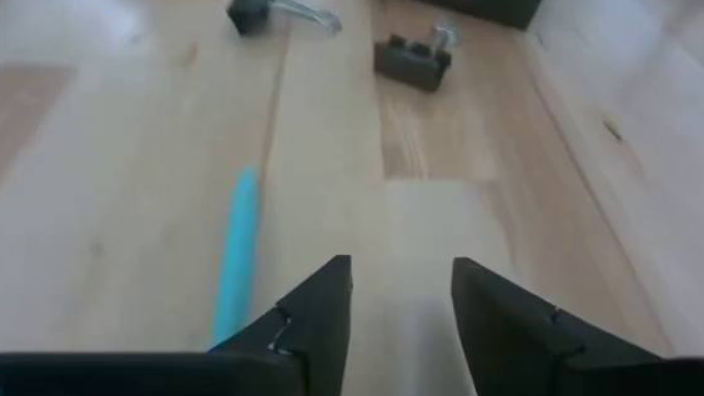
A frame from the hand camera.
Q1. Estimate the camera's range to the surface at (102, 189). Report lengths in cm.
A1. 14.5 cm.

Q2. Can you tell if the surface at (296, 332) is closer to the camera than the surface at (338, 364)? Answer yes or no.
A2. Yes.

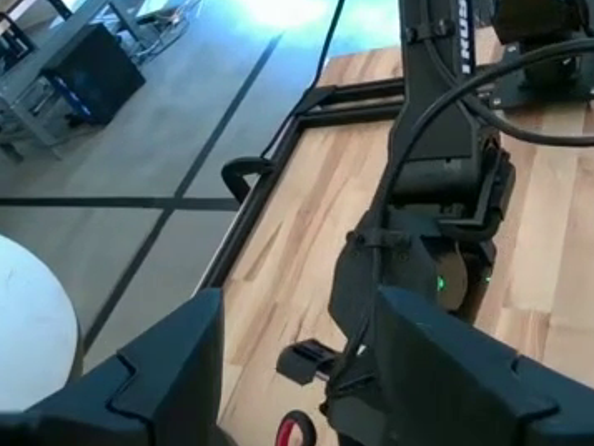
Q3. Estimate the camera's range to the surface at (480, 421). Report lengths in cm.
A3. 6.8 cm.

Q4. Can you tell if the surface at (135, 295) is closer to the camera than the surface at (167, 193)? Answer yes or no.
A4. Yes.

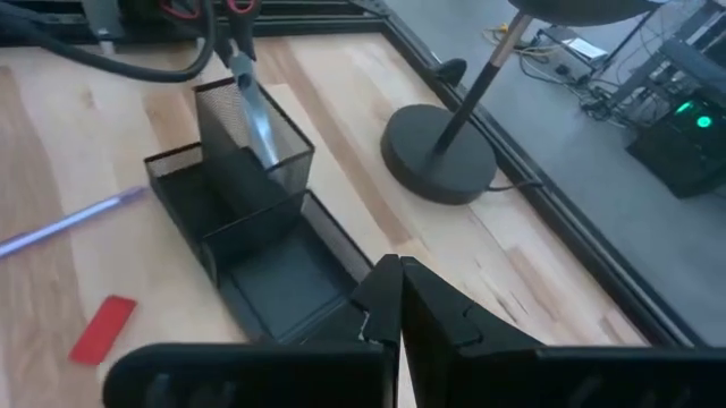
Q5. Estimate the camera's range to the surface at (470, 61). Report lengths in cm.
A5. 251.9 cm.

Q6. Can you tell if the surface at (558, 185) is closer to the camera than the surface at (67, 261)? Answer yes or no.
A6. No.

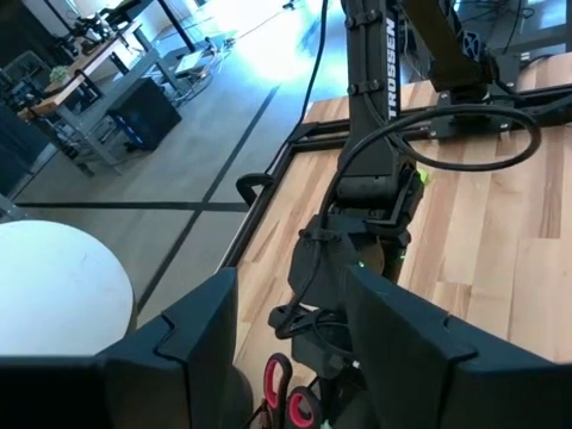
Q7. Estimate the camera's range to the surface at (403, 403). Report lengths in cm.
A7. 7.4 cm.

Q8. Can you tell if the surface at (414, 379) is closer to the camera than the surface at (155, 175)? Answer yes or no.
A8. Yes.

